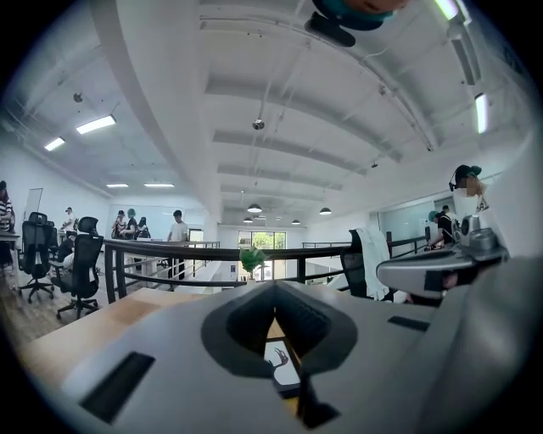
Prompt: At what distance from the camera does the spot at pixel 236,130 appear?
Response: 2.73 m

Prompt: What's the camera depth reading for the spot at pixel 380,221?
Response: 4.51 m

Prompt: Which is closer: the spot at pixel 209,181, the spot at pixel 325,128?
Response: the spot at pixel 325,128

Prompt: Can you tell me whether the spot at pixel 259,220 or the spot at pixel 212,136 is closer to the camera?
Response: the spot at pixel 212,136

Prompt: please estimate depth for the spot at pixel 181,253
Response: 0.68 m

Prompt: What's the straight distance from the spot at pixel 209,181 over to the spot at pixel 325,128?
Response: 3.47 m

